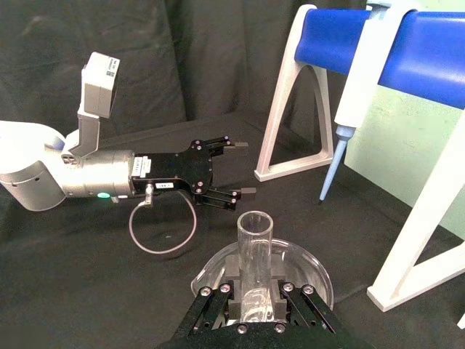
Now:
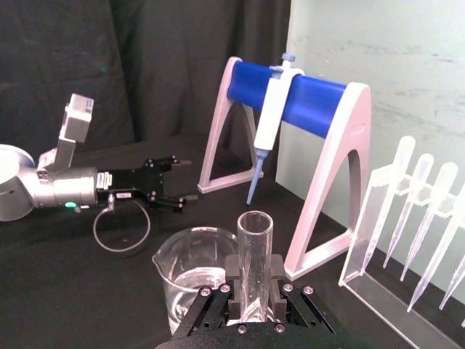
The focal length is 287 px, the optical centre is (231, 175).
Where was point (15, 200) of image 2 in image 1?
[43, 188]
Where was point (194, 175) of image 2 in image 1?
[251, 160]
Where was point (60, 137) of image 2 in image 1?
[80, 112]
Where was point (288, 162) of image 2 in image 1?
[360, 143]
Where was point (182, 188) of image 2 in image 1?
[236, 175]
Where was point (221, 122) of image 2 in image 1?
[287, 93]
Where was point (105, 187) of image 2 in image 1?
[142, 176]
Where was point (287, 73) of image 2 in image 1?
[395, 9]
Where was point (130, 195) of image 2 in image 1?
[172, 185]
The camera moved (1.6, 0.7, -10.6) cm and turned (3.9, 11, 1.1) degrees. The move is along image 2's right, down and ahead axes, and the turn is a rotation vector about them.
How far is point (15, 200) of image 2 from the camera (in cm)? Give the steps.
Same point in image 1: (43, 188)
Lens distortion: small
With the camera's turn undone = (43, 188) rotated by (-3.9, -11, -1.1) degrees = (-49, 216)
Parallax in x = -49 − 15 = -64 px
Pixels from centre = -49 − 231 = -280 px
Depth = (focal length × move right − pixels from centre × move ahead) ÷ parallax = (287 × 1.6 − (-280) × (-10.6)) ÷ (-64) = (459.2 − 2968) ÷ (-64) = -2508.8 ÷ (-64) = 39.2 cm
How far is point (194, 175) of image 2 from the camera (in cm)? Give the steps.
Same point in image 1: (251, 160)
Lens distortion: small
With the camera's turn undone = (251, 160) rotated by (-3.9, -11, -1.1) degrees = (196, 180)
Parallax in y = 180 − 175 = 5 px, too small to triangulate
Estimated depth ≈ 70.3 cm
